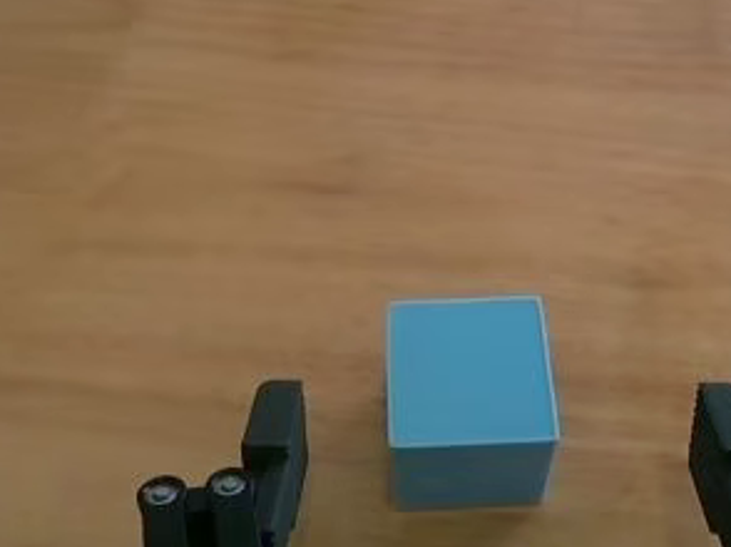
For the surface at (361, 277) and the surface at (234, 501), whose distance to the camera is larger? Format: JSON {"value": "surface at (361, 277)"}
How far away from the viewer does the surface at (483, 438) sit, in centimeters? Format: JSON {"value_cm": 17.5}
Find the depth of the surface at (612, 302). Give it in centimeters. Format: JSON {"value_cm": 22.4}
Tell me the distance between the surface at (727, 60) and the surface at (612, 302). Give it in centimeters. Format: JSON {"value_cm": 9.0}
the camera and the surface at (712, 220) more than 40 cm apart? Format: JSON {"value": false}
